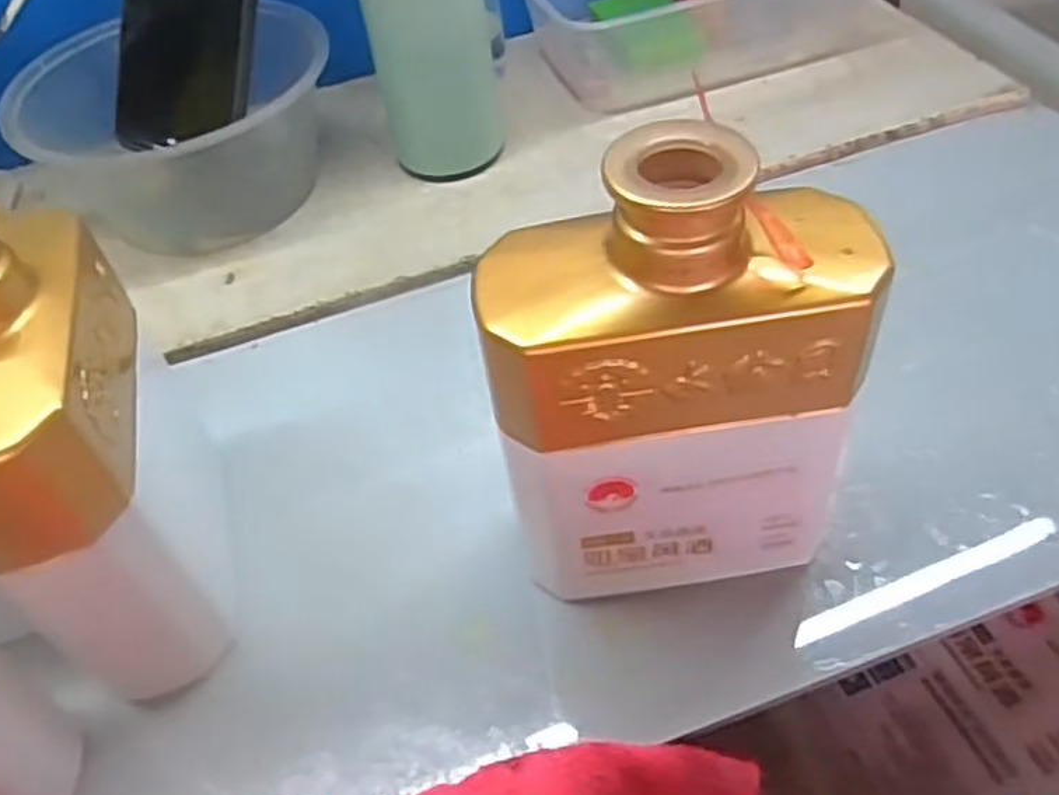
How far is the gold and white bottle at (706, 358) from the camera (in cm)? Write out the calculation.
Endpoints: (680, 118), (680, 586)
Physical size: about 14.6 cm
Size in the image = 586 - 118 = 468 px
Focal length: about 870 px
Distance from the camera = focal length * physical size / size in the image = 870 * 14.6 / 468 = 27.1 cm
